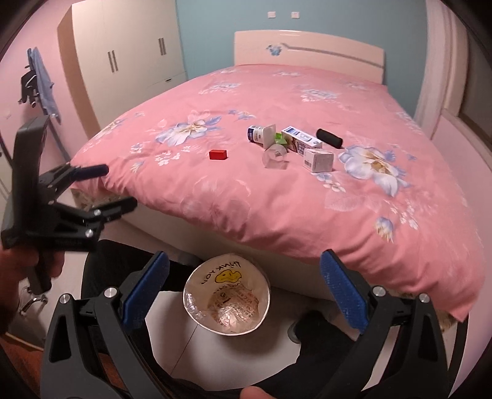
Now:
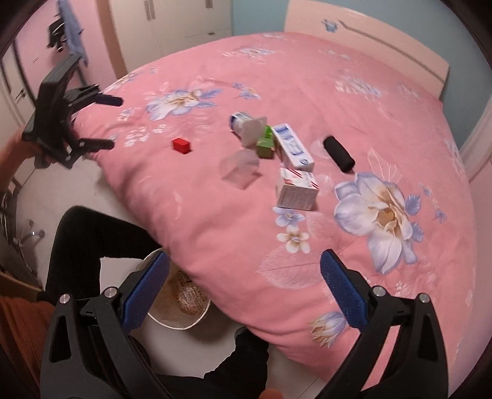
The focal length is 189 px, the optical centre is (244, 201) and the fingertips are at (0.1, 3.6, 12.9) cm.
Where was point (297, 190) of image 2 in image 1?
[322, 156]
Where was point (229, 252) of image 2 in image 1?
[299, 203]
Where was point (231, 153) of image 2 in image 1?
[259, 153]
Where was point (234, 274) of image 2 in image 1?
[312, 214]
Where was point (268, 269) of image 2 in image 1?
[330, 203]
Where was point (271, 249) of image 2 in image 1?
[325, 192]
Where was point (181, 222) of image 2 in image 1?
[253, 197]
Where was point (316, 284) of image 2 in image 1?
[361, 205]
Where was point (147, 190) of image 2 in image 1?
[208, 186]
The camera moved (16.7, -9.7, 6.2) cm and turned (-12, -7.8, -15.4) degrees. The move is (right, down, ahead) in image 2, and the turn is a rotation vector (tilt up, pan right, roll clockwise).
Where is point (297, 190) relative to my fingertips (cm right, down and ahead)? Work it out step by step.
In image 1: (322, 156)
Lens distortion: too large to triangulate
Depth by eye: about 25.5 cm
Right of the camera: about 7.4 cm
Down from the camera: about -1.5 cm
Offset = (right, down, depth) - fingertips = (7.4, -1.5, 25.5) - (0.1, 3.6, 12.9) = (7.3, -5.1, 12.6) cm
Between the fingers? no
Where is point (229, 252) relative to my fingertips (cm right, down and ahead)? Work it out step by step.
In image 1: (299, 203)
Lens distortion: small
Without the rotation = (299, 203) rotated by (12, 7.8, 15.4) degrees = (332, 182)
Disparity in x = 332 - 229 = 103 px
Pixels from centre = 332 - 244 = 88 px
Depth = (focal length * move right - pixels from centre * move ahead) / disparity = (189 * 16.7 - 88 * 6.2) / 103 = (3156.3 - 545.6) / 103 = 2610.7 / 103 = 25.3 cm
Right of the camera: about -2.0 cm
Down from the camera: about 7.1 cm
Offset = (right, down, depth) - fingertips = (-2.0, 7.1, 25.3) - (0.1, 3.6, 12.9) = (-2.1, 3.5, 12.4) cm
Between the fingers? no
